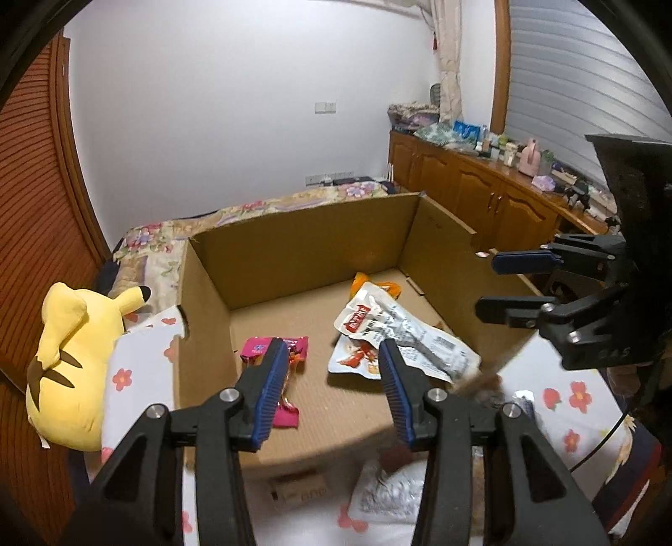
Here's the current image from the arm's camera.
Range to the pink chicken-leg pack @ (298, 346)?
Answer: 28.7 cm
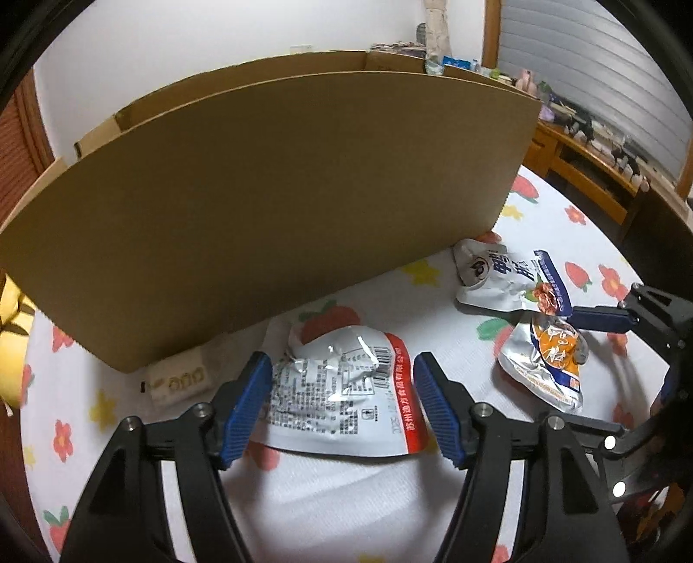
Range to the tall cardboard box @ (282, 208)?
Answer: 9.7 cm
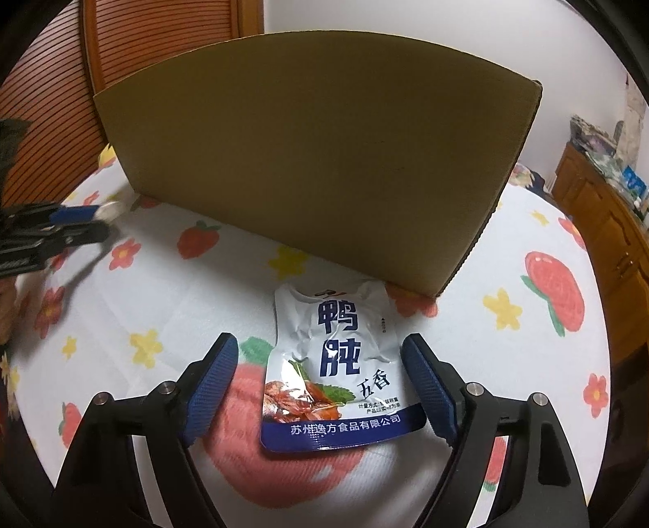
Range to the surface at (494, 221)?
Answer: 18.3 cm
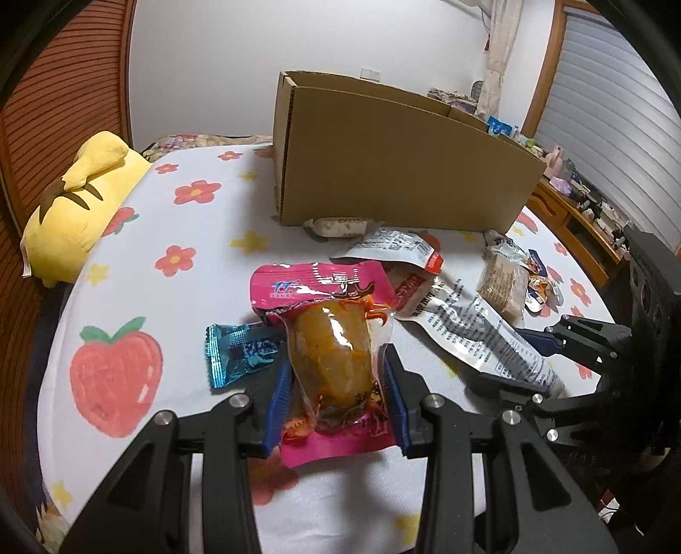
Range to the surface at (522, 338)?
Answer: 15.5 cm
